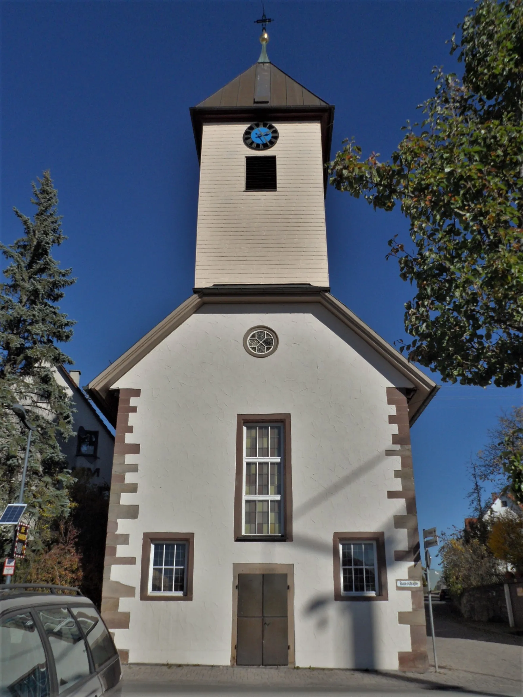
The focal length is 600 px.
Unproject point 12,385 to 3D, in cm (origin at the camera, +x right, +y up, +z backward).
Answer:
(-715, -106, -1719)

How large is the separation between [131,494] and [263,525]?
9.40 feet

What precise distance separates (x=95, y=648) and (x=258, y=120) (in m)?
16.4

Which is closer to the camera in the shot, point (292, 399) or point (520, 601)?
point (292, 399)

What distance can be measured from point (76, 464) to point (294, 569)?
13248 mm

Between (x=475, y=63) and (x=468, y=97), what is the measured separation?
1.90ft

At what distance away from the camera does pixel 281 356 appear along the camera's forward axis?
45.5 ft

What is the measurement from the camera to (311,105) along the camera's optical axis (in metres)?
17.9

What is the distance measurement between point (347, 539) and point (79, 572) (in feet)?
23.3

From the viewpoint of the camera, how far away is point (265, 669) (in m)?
11.3

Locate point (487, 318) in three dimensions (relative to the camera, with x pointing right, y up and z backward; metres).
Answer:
(3.68, 0.48, -9.77)

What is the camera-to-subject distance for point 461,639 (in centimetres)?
1706

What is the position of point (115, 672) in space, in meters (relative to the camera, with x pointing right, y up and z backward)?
(-1.17, -2.59, -4.79)

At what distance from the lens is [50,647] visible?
374 centimetres

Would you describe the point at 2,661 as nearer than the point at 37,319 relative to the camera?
Yes

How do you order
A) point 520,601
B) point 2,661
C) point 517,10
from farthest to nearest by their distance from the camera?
point 520,601 → point 517,10 → point 2,661

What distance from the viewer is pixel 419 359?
1066cm

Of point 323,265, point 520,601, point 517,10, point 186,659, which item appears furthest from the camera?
point 520,601

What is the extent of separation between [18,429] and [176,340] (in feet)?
21.1

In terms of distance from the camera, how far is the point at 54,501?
16.6 metres

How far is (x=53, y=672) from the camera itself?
3666 mm

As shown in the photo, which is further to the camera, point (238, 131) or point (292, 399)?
point (238, 131)

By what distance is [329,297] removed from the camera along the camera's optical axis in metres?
14.3
